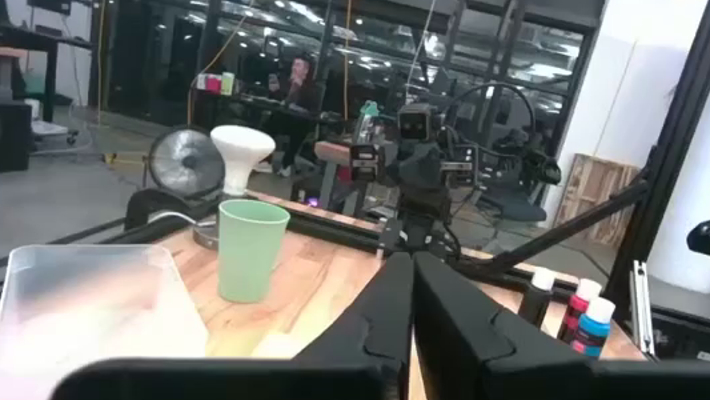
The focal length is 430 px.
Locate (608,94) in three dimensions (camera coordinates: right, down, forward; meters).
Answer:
(2.494, -1.043, 4.078)

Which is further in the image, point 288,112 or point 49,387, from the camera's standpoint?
point 288,112

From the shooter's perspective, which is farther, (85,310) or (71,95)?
(71,95)

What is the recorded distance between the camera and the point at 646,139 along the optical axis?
4.121 meters

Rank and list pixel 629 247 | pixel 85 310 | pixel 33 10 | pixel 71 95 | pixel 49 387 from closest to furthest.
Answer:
pixel 49 387 → pixel 85 310 → pixel 629 247 → pixel 33 10 → pixel 71 95

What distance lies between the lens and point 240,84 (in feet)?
14.641

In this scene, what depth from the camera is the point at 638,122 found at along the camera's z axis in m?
4.076

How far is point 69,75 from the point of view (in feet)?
13.754

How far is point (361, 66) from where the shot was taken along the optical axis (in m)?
4.334

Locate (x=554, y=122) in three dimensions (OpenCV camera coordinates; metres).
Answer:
(2.045, -0.797, 4.280)

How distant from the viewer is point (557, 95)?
166.58 inches

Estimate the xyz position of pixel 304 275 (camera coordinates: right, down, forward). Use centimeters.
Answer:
(-7.2, 10.9, 63.0)

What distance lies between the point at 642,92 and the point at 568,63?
75.4 centimetres

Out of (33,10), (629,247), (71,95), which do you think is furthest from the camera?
(71,95)

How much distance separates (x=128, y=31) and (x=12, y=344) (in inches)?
193.59

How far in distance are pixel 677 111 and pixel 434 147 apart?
1.376 feet

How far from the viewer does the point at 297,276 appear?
2.034 feet

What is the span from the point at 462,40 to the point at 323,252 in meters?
4.046

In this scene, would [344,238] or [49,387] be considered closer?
[49,387]

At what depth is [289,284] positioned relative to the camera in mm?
592

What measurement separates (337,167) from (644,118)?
11.606 ft

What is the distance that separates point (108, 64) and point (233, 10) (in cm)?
143.5

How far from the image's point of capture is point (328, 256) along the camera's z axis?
2.356 feet
